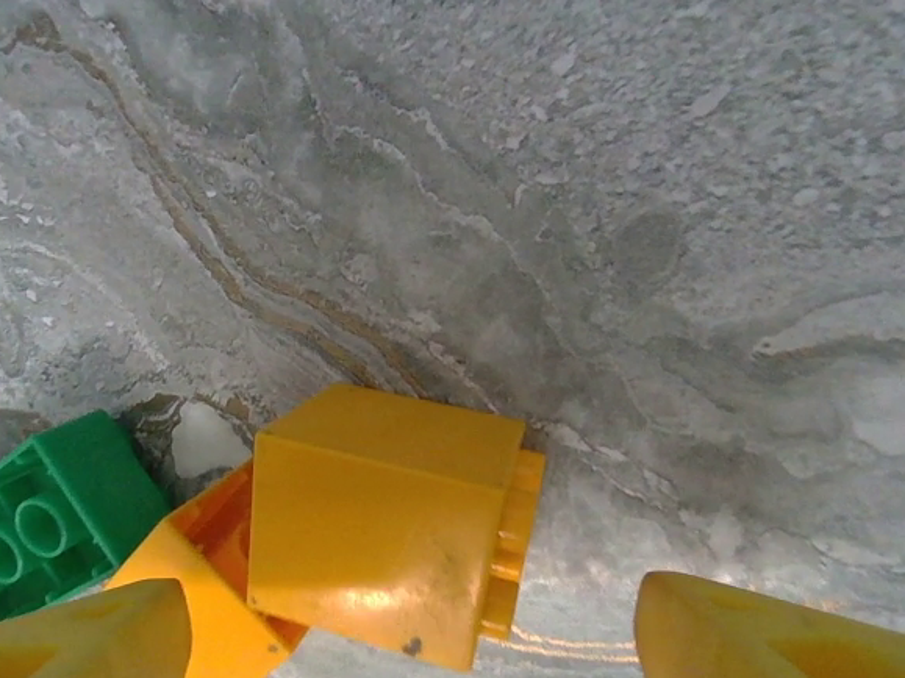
Using clock directions with 12 straight ahead, is the loose green brick near (22, 539) nearer 3 o'clock or 9 o'clock for someone behind the camera facing the same way?
Answer: 9 o'clock
When the wrist drifts left in the image from above the top yellow brick near (382, 539), is it going away from or toward the orange brick near (210, 611)?
Answer: toward
If x runs from the photo's left edge rightward, is the loose green brick near (22, 539)'s x minus the orange brick near (210, 611)'s x negative?
Answer: yes
